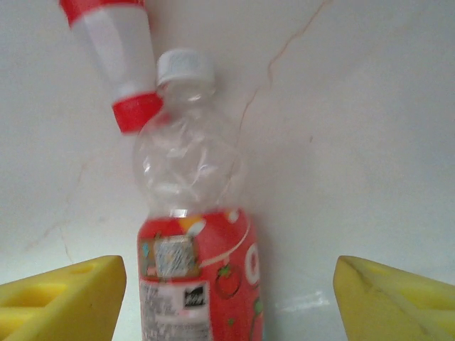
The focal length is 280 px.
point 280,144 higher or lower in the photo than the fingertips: higher
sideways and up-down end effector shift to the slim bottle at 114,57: 0.061 m left, then 0.060 m up
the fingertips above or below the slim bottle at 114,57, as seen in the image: below
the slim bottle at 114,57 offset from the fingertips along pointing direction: 0.088 m
